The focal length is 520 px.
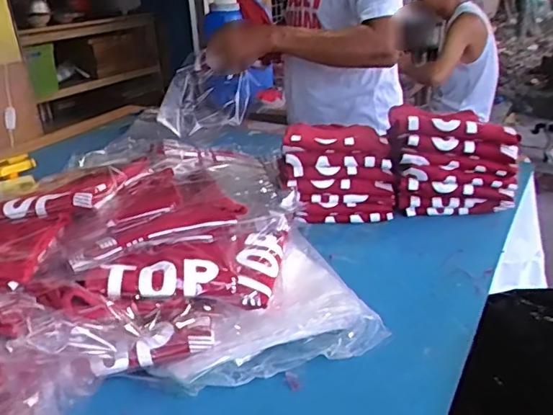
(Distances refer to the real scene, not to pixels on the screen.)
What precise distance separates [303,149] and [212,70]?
0.48 metres

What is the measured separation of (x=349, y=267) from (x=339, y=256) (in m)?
0.03

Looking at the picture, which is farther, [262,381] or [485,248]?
[485,248]

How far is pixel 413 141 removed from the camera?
852 millimetres

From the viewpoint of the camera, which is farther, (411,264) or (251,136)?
(251,136)

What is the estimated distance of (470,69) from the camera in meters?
2.10

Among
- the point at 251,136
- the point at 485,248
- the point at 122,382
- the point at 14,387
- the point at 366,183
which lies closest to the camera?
the point at 14,387

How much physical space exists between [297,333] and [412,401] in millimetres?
146

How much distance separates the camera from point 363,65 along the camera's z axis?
122.3 cm

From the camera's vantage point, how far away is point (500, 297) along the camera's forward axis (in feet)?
2.47

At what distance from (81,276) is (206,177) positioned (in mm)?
272

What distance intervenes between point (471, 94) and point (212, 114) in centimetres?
138.8

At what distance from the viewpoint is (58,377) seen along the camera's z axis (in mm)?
571

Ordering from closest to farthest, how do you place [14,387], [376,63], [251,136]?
[14,387] → [376,63] → [251,136]

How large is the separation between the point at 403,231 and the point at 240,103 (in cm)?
54.4

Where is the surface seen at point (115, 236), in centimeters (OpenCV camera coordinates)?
(-20.9, 3.8, 67.9)

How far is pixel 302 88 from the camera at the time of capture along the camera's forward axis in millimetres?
1413

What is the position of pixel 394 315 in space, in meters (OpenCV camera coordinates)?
(0.154, 0.140, 0.677)

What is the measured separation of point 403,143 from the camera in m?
0.86

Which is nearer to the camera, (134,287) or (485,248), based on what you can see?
(134,287)

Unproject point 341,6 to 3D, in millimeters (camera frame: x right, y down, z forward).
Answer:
(148, -458, 1188)

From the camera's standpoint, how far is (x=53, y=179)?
968 millimetres

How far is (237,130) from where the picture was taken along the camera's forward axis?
4.812ft
